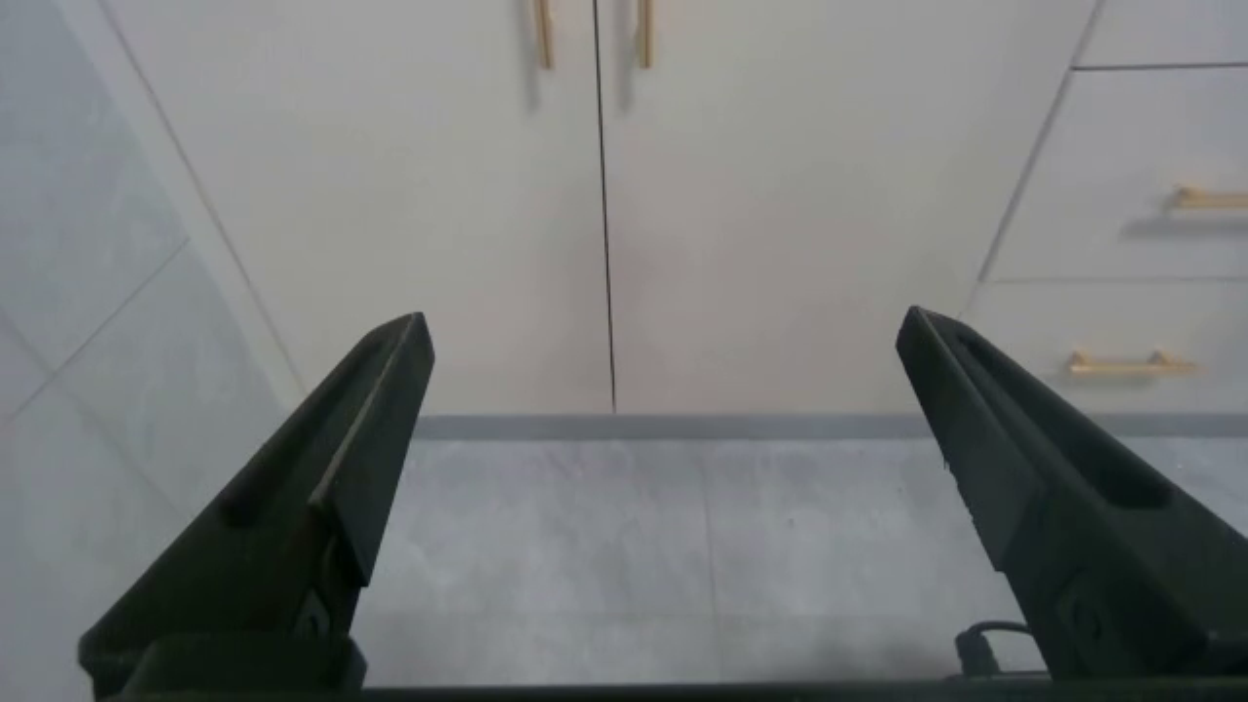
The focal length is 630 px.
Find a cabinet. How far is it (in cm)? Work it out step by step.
Pixel: (819, 176)
Edges: (211, 206), (1007, 206)
Apparent size = 1007 - 211 = 796 px
True size ~ 81.3 cm
Distance = focal length * true size / apparent size = 630 * 81.3 / 796 = 64.3 cm
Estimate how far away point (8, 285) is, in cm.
48.2
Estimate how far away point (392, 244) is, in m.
0.67
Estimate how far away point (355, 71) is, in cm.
54.6
